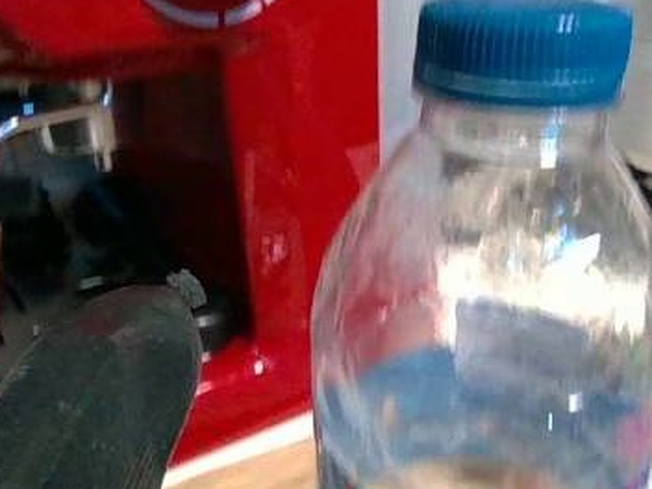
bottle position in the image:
x=508, y=413
